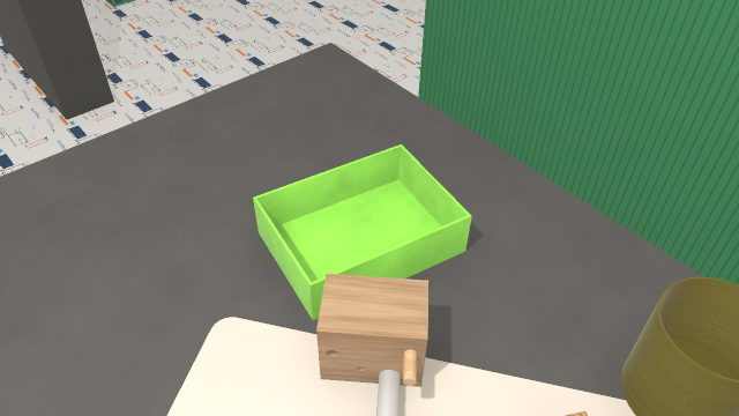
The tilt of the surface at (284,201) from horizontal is 90°.
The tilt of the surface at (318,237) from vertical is 90°.
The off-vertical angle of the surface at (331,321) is 90°.
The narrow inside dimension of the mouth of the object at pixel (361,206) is 118 millimeters.
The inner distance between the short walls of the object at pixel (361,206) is 162 millimeters.
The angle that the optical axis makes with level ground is 44°.
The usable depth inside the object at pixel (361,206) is 46 millimeters.
